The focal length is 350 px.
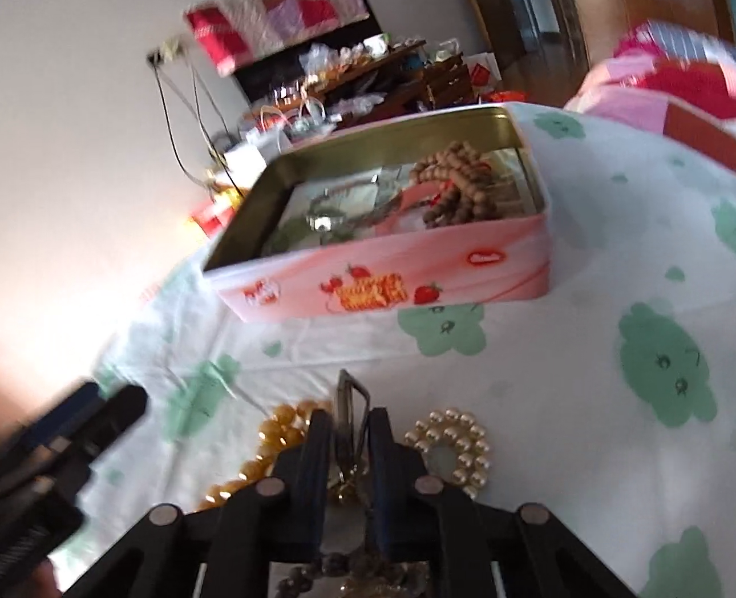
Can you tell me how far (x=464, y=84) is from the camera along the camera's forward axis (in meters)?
1.658

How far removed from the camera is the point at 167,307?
0.884 ft

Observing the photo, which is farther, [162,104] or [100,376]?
[162,104]

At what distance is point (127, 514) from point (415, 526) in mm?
188

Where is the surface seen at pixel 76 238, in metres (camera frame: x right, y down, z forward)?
(-1.155, -0.279, 1.024)

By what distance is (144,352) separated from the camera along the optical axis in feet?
0.780

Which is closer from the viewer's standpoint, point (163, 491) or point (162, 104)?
point (163, 491)

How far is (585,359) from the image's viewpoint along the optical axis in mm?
128

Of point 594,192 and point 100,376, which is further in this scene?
point 100,376

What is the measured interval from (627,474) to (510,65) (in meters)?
3.514

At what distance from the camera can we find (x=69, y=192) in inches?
37.25

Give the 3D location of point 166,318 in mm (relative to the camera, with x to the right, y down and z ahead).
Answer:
(-169, 13, 258)

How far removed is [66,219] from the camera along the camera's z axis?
97.0cm

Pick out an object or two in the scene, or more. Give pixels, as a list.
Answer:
- metal wristwatch [351, 404]

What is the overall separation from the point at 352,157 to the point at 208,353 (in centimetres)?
19.6

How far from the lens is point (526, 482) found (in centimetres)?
10.5

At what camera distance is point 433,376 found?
152 mm

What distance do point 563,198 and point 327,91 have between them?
4.051ft
